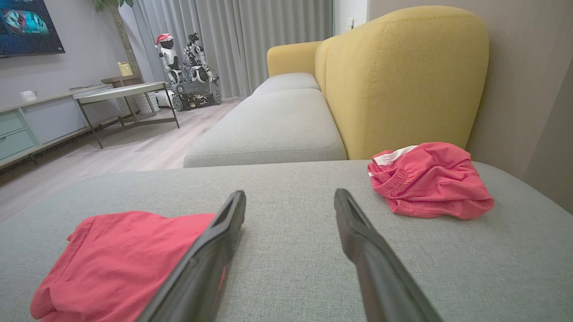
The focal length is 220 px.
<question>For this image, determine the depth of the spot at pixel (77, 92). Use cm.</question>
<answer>202 cm, roughly.</answer>
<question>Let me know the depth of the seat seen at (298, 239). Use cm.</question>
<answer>Maybe 30 cm.</answer>
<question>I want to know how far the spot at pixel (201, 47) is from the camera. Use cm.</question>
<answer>About 314 cm.</answer>
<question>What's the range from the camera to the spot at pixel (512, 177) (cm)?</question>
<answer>Estimated at 42 cm.</answer>
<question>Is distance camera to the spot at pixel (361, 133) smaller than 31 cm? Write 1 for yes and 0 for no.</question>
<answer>0</answer>
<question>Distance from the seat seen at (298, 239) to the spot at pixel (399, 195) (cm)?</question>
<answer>Roughly 16 cm in a straight line.</answer>
